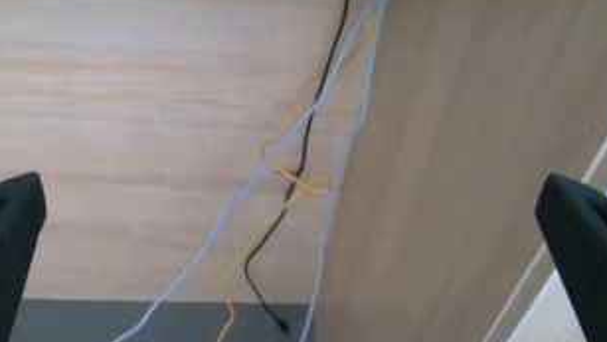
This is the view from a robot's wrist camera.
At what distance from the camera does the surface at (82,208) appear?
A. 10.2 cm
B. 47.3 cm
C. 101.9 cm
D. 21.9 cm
C. 101.9 cm
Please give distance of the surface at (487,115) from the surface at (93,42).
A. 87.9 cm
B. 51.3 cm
B. 51.3 cm
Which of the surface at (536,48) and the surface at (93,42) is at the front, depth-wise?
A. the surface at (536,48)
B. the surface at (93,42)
A. the surface at (536,48)
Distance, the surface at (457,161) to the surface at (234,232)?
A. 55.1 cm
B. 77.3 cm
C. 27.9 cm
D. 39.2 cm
A. 55.1 cm
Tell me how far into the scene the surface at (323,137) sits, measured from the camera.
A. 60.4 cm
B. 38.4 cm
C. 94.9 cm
C. 94.9 cm
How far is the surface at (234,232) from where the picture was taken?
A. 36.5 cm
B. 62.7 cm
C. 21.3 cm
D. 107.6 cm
D. 107.6 cm
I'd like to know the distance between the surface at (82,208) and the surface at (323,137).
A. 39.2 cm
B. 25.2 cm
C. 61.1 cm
A. 39.2 cm
